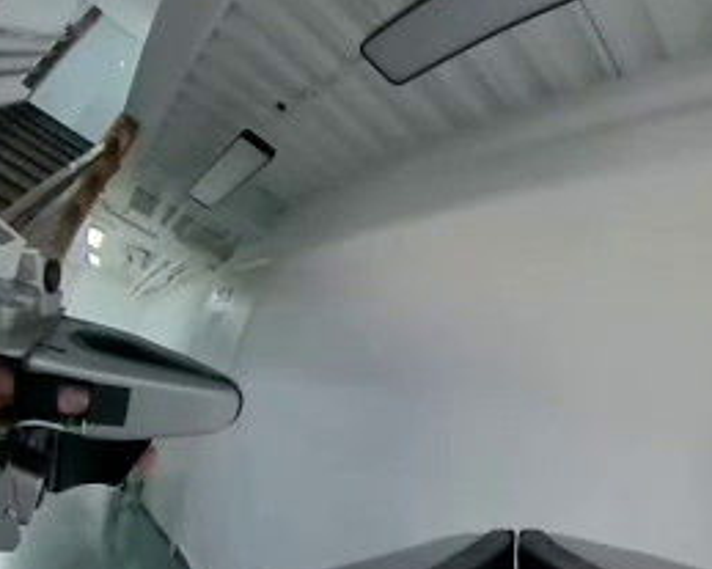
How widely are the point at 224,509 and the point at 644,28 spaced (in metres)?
2.794

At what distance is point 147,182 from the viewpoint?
3920 millimetres

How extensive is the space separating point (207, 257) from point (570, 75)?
392.1 cm

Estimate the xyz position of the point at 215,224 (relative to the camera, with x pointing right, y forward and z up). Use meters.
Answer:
(-1.286, 4.039, 0.550)

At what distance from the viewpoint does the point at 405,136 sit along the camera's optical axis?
2181mm

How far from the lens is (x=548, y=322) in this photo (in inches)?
39.54

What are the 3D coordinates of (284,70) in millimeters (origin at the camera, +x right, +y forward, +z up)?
(-401, 2107, 1054)

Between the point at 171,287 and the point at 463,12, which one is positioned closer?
the point at 463,12

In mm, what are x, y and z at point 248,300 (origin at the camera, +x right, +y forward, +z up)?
(-757, 3113, -109)

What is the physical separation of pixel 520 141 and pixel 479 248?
497 millimetres

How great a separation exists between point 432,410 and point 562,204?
0.751 m

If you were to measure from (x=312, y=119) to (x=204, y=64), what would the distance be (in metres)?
0.672

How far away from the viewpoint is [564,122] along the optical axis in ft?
4.449

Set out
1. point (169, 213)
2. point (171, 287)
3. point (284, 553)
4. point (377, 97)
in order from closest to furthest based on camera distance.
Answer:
point (284, 553), point (377, 97), point (169, 213), point (171, 287)

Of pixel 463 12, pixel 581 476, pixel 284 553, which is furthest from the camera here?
pixel 284 553

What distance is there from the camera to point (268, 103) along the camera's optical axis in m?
2.399

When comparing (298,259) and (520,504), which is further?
(298,259)

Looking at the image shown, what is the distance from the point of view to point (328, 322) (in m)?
1.999

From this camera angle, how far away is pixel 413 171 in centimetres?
206.5

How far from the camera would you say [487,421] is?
40.15 inches

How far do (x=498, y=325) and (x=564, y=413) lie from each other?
0.360 metres

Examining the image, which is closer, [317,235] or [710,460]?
[710,460]

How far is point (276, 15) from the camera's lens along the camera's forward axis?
5.940 feet
